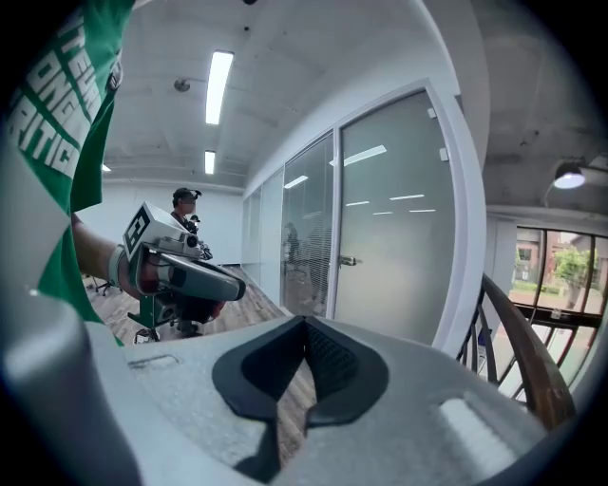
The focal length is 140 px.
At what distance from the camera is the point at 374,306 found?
1000 millimetres

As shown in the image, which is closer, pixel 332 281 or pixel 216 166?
pixel 332 281

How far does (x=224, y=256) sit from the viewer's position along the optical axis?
457.1 cm

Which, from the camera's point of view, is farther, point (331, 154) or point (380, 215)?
point (331, 154)

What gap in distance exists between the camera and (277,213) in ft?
7.613

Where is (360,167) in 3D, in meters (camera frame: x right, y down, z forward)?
(0.468, -0.639, 1.110)

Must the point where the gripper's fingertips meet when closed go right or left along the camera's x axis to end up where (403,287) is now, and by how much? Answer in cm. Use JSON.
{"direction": "right", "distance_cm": 65.7}

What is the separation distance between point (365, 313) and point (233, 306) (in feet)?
6.870

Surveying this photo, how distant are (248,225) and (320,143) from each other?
3156mm

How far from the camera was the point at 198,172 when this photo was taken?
3.578 meters

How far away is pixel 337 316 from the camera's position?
1.305m

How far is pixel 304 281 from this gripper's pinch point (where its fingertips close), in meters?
1.664

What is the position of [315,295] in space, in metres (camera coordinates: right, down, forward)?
(0.113, 0.595, 1.547)

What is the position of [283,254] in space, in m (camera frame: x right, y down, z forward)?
(-0.332, 0.190, 2.147)

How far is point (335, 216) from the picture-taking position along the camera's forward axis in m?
1.289

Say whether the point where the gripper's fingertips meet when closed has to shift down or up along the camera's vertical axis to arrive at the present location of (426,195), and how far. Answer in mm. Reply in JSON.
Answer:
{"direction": "up", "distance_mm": 345}

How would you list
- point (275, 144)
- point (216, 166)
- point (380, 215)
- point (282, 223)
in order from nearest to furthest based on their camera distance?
point (380, 215)
point (282, 223)
point (275, 144)
point (216, 166)

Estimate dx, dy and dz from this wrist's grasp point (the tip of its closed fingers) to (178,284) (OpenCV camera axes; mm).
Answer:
(-117, -12, 4)

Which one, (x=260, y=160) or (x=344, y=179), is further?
(x=260, y=160)

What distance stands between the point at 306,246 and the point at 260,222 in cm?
172.7

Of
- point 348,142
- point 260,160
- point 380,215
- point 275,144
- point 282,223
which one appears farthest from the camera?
point 260,160

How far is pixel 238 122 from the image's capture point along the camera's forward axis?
2.431 metres

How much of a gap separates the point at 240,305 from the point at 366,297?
2071 millimetres

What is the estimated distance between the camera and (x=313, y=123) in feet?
5.080

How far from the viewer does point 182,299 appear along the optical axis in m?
0.153

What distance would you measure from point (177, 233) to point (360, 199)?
1203 millimetres

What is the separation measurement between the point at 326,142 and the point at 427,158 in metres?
1.063
